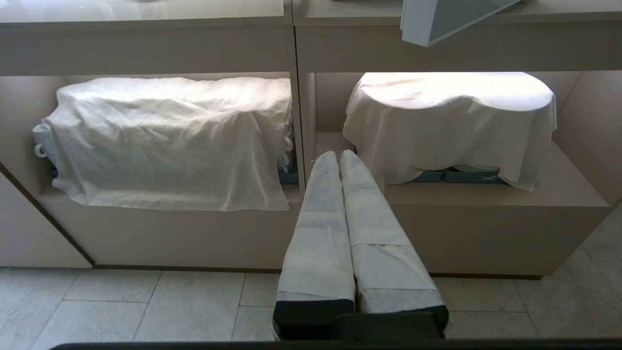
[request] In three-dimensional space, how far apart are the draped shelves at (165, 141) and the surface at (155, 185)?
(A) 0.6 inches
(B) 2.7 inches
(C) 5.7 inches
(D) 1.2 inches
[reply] (C)
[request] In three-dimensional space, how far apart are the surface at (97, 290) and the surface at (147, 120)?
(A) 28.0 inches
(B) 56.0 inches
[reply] (A)
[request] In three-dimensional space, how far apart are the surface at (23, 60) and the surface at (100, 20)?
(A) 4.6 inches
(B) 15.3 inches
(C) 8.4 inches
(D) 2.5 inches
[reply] (C)
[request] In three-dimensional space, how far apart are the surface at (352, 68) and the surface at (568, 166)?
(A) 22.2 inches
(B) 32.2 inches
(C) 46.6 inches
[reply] (B)
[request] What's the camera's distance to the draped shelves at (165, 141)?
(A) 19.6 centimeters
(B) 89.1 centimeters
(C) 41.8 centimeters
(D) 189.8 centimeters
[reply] (B)
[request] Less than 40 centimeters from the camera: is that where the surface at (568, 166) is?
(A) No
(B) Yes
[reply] (A)
